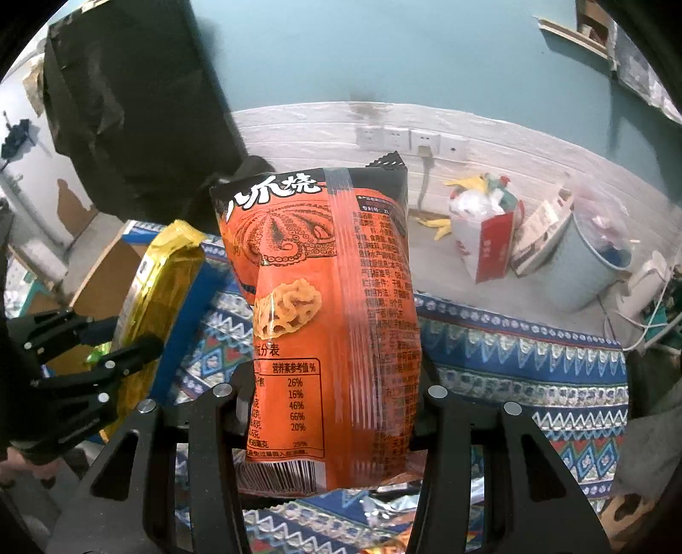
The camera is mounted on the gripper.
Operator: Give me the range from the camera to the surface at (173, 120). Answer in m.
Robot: 0.634 metres
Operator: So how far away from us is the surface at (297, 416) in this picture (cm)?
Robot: 6.5 centimetres
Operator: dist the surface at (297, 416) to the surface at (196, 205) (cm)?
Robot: 98.7 centimetres
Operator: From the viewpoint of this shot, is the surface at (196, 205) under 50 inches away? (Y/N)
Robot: Y
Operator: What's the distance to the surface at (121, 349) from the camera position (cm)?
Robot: 13.0 centimetres
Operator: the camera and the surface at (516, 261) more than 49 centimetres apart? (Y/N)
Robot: Y
